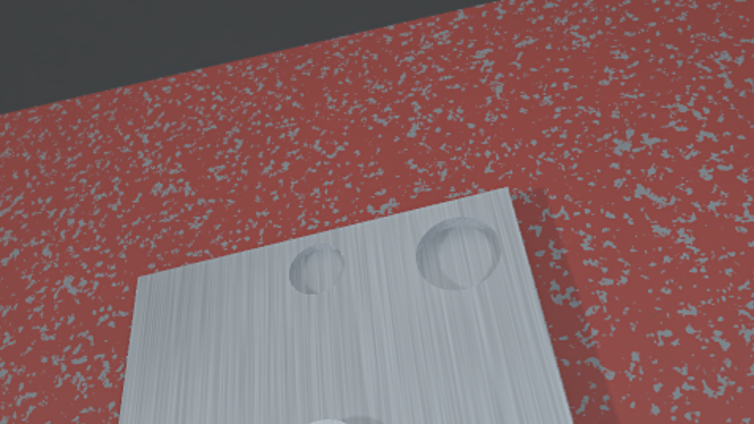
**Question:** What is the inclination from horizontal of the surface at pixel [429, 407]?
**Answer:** 0°

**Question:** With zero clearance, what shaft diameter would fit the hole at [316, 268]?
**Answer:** 0.9 inches

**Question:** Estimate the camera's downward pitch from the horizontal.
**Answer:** 51°

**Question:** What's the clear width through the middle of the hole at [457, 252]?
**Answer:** 1.3 inches

